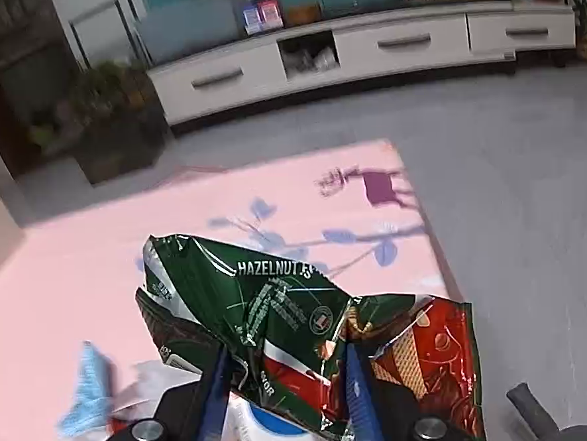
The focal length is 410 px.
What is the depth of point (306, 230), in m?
0.379
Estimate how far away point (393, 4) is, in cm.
157.6
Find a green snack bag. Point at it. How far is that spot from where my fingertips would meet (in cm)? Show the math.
Where the fingertips would meet: pixel (296, 362), depth ≈ 12.9 cm
Green snack bag: pixel (276, 314), depth ≈ 11.3 cm
Ahead = object depth − fingertip depth = 11.3 − 12.9 = -1.6 cm
Right of the fingertips ≈ -0.6 cm
Down from the fingertips ≈ -1.8 cm
Distance = √(ahead² + right² + down²) = √((-1.6)² + (-0.6)² + (-1.8)²) = 2.5 cm
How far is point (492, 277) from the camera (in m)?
0.806
